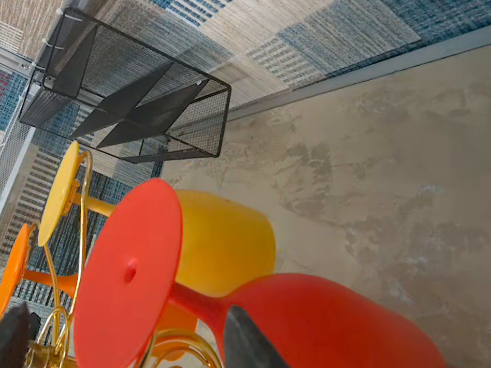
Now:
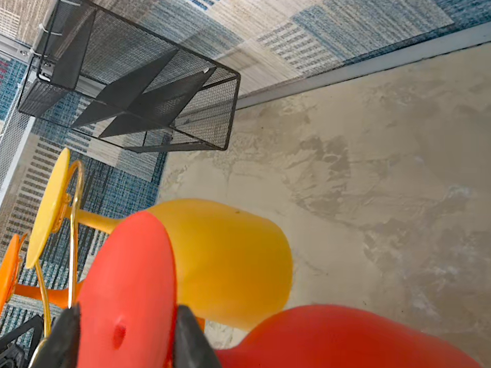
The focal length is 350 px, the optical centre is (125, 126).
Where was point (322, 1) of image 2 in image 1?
[304, 19]
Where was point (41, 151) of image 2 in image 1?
[40, 162]
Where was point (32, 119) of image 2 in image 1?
[32, 129]
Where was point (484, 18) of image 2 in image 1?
[446, 35]
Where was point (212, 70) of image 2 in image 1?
[205, 82]
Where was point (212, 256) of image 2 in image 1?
[204, 236]
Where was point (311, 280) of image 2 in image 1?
hidden
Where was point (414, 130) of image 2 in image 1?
[388, 135]
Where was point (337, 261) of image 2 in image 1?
[322, 257]
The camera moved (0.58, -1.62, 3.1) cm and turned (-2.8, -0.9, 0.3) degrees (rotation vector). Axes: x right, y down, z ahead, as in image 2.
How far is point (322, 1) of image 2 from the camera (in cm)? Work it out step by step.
Same point in image 1: (304, 19)
Lens distortion: small, but non-square pixels can throw off triangulation
Depth by eye ≈ 42.6 cm
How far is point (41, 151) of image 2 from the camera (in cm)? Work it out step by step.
Same point in image 1: (40, 162)
Lens distortion: small
Without the rotation = (40, 162) rotated by (2.8, 0.9, -0.3) degrees = (46, 145)
Parallax in y = 145 - 151 = -6 px, too small to triangulate
Depth by eye ≈ 84.6 cm
